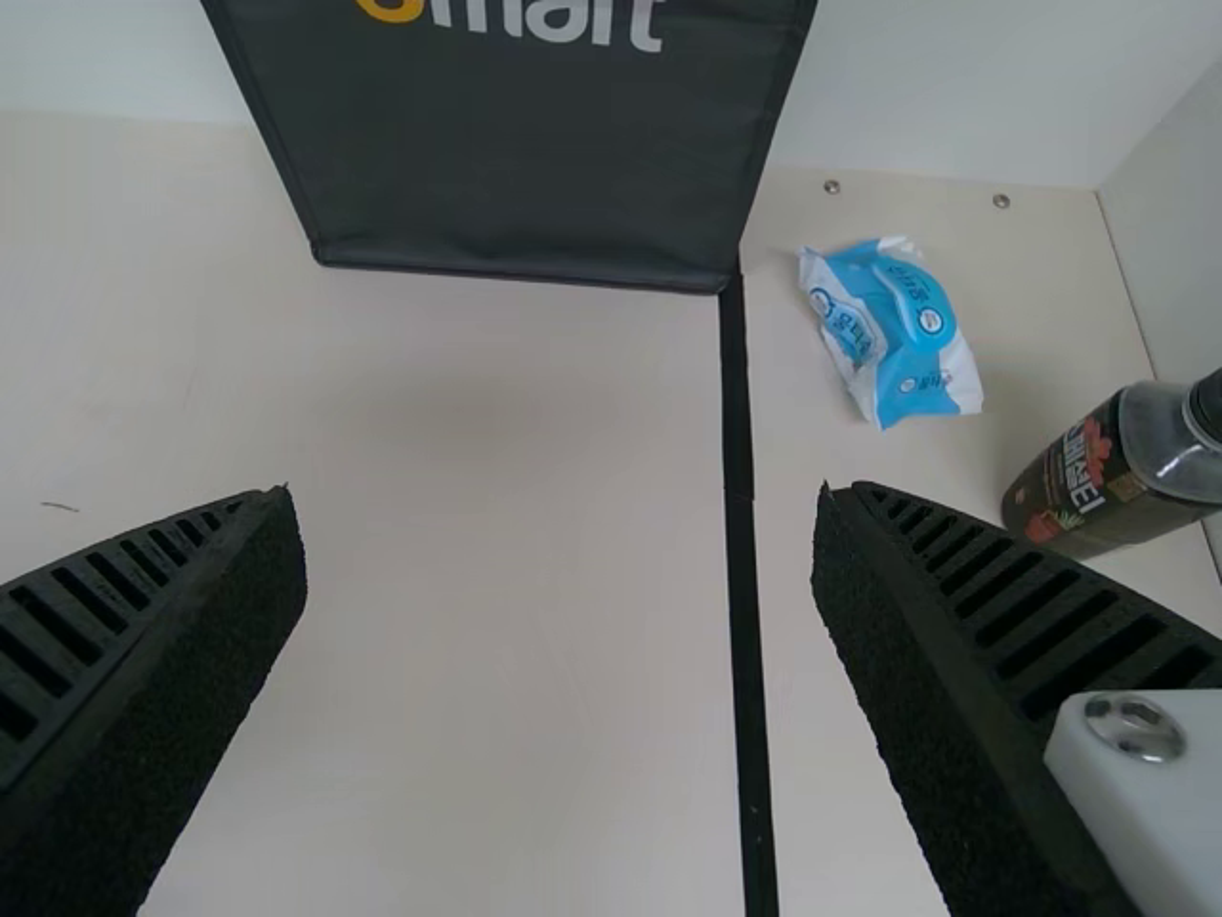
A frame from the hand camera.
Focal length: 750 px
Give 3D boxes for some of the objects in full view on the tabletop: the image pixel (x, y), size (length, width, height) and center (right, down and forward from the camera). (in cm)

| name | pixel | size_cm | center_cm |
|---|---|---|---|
| blue and white packet | [896, 341] | [13.3, 8.6, 6.6] | [18.5, -8.7, 49.5] |

